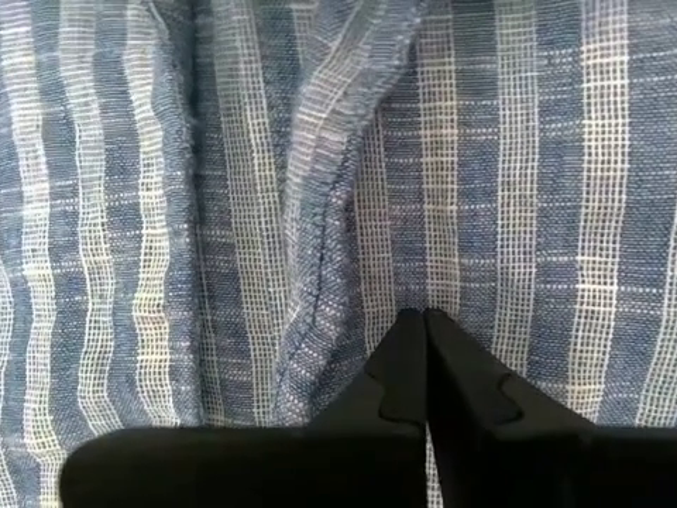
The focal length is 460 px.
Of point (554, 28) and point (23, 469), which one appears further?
point (23, 469)

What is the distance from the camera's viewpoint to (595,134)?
0.302ft

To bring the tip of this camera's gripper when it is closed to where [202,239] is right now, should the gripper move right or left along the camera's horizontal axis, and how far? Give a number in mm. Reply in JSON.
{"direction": "left", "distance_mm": 52}

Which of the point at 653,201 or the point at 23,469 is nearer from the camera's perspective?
the point at 653,201

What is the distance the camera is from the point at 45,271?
120 mm

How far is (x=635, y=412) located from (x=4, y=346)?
156mm

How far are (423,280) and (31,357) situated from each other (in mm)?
103

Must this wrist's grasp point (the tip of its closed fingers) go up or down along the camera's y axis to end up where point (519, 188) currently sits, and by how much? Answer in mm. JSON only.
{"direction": "up", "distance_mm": 33}

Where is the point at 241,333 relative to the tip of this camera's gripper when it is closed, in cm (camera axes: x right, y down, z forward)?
(-4.3, 0.0, 0.5)

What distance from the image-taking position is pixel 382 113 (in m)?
0.101

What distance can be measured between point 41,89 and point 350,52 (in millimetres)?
76

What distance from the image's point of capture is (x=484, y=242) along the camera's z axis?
0.328 feet

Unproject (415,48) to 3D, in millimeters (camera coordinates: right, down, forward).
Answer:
(17, -45, 98)

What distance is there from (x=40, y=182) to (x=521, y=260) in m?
0.117

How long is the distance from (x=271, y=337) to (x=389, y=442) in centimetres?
7.9

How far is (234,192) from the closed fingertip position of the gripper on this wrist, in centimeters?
5.5

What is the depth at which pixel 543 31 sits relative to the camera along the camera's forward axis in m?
0.093

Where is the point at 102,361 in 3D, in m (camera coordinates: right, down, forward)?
(-0.059, 0.027, 0.119)

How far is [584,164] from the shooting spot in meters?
0.093

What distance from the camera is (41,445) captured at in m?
0.126

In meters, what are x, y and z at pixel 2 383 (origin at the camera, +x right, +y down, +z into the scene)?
(-0.087, 0.034, 0.126)

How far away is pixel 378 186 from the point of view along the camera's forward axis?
0.103 metres

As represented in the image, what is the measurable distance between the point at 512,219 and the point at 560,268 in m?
0.015

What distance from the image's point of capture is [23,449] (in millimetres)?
127
